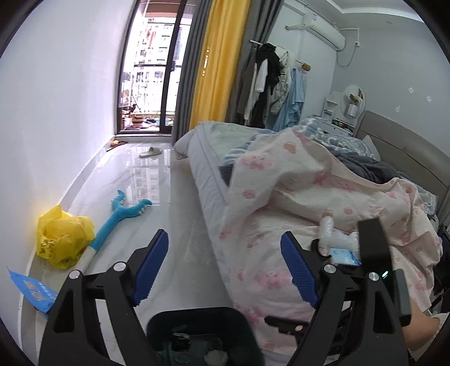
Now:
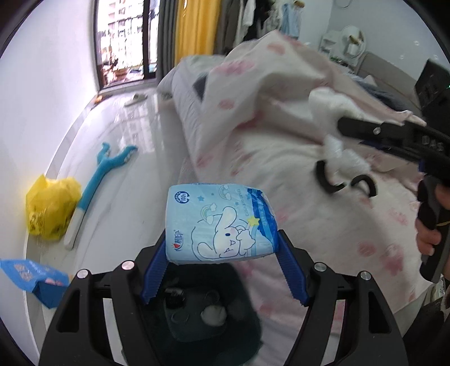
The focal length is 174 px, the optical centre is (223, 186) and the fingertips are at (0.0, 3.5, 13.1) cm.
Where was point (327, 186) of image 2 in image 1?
[319, 256]
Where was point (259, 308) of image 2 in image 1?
[263, 345]
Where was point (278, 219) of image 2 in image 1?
[281, 281]
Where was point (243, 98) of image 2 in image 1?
[262, 190]
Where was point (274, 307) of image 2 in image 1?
[276, 343]
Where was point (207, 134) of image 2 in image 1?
[231, 215]
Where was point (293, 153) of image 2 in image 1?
[296, 233]
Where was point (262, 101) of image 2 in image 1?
[276, 192]
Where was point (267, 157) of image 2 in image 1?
[277, 237]
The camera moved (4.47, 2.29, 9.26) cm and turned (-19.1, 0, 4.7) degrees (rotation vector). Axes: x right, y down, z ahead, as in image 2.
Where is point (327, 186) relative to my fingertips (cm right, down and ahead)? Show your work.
In image 1: (319, 256)
Lens distortion: too large to triangulate
Depth by eye ≈ 20.1 cm
Right of the camera ≈ 13.7 cm
Down from the camera ≈ -0.1 cm
From the fingertips = (right, down, depth) − fingertips = (13.7, -0.1, 20.1) − (0.0, 3.5, 13.1) = (13.7, -3.6, 7.0) cm
Between the fingers? no
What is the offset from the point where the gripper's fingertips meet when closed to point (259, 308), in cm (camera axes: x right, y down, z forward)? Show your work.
In image 1: (263, 345)
Lens distortion: too large to triangulate
Depth by eye ≈ 22.6 cm
Right of the camera ≈ 5.7 cm
Down from the camera ≈ 19.7 cm
From the fingertips = (right, down, depth) − fingertips = (5.7, 19.7, 22.6) − (0.0, 3.5, 13.1) = (5.7, 16.2, 9.5) cm
Between the fingers? no
